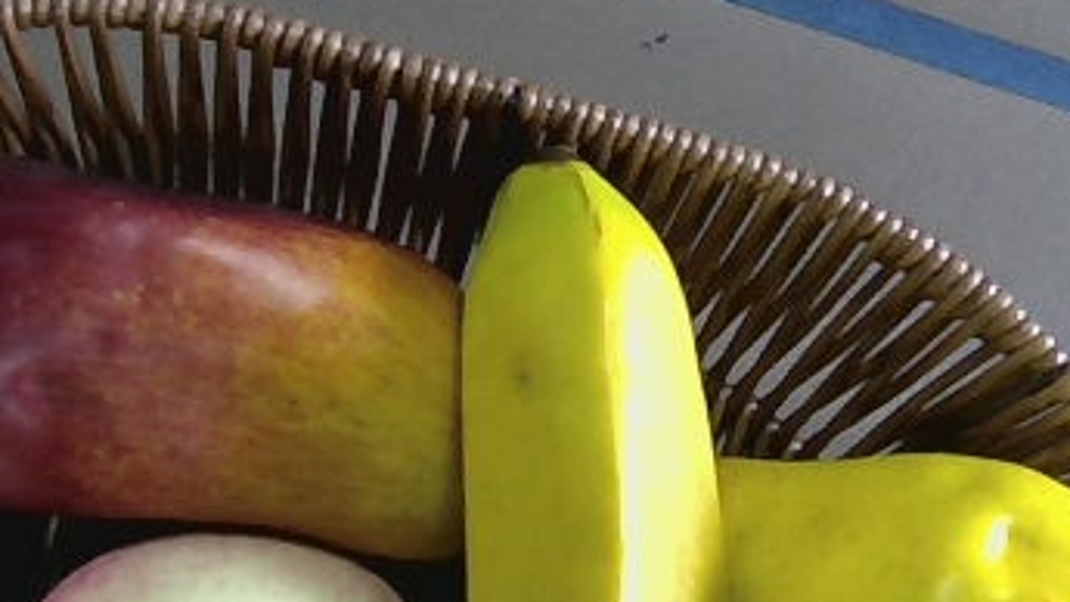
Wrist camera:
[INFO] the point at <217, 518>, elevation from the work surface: 5.5 centimeters
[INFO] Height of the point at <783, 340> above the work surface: 2.6 centimeters
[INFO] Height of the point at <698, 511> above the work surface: 8.0 centimeters
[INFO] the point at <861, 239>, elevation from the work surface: 4.3 centimeters
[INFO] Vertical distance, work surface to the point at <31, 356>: 6.3 centimeters
